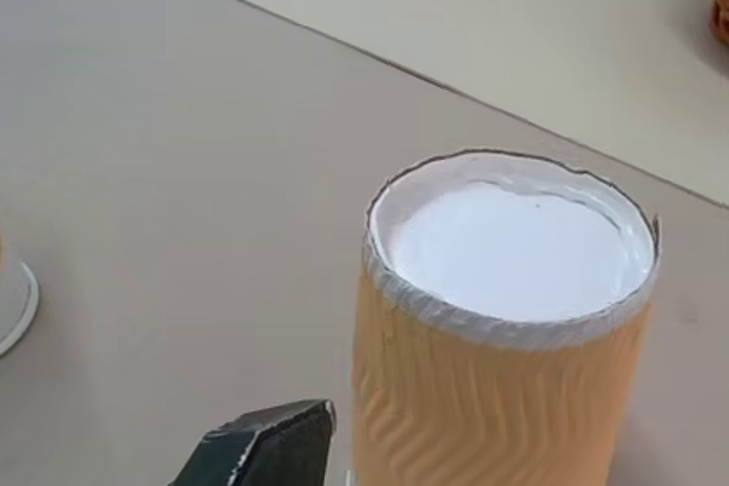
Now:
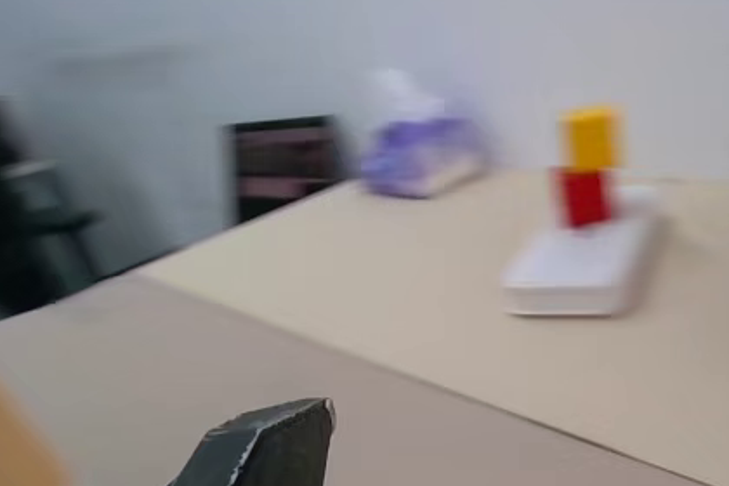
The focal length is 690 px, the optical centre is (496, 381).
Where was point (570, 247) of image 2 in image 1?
out of view
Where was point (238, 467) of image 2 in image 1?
on the gripper
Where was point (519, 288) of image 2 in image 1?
out of view
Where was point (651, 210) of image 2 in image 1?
out of view
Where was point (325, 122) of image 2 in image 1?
out of view
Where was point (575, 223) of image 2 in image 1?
out of view
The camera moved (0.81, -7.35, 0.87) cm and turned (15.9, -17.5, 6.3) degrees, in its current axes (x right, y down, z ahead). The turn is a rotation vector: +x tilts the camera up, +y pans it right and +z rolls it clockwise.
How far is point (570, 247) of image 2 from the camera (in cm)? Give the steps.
Match in image 1: out of view, so can't triangulate
Depth by eye ≈ 49.5 cm
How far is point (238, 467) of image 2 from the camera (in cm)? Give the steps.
Match in image 1: it moves with the camera, so can't triangulate
Depth by eye ≈ 6.9 cm
